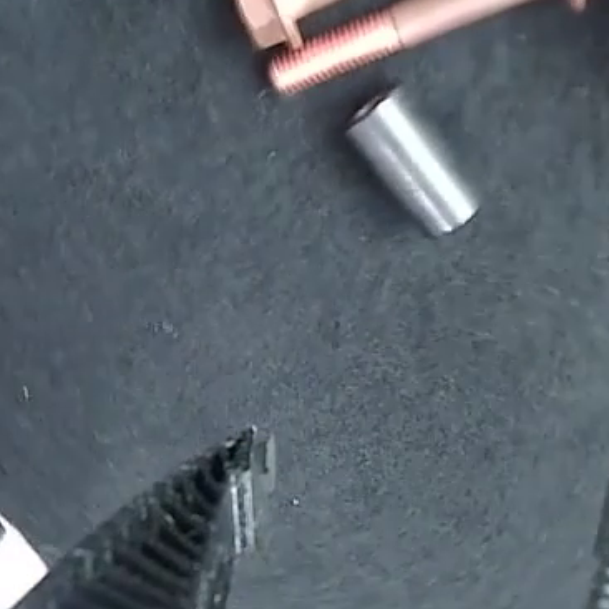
**In the real world, how wide is the grey metal sleeve?**
17 mm

**Where along the depth axis is the black felt tabletop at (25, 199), counting from the camera?
A. 97 mm B. 201 mm C. 47 mm D. 23 mm**
B. 201 mm

**Can you estimate how long the grey metal sleeve is?
A. 41 mm B. 78 mm**
A. 41 mm

**Find the distance between the grey metal sleeve and the camera.
A. 193 mm B. 94 mm**
A. 193 mm

